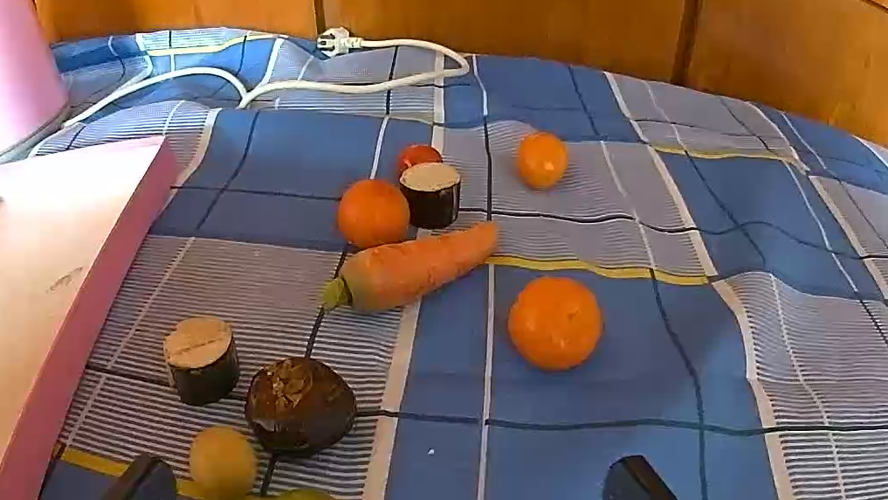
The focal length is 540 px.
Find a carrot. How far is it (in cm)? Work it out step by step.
Position in the image: (388, 276)
Edges: (403, 241), (417, 298)
Size in pixels = √((417 − 403)² + (298 − 241)²) = 59 px
Actual size ≈ 2.7 cm
Distance from the camera = focal length × actual size / size in pixels = 540 × 2.7 / 59 = 24.7 cm
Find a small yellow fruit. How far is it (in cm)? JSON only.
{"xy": [223, 457], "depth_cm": 17.5}
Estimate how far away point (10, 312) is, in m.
0.249
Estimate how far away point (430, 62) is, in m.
0.441
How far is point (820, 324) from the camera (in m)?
0.235
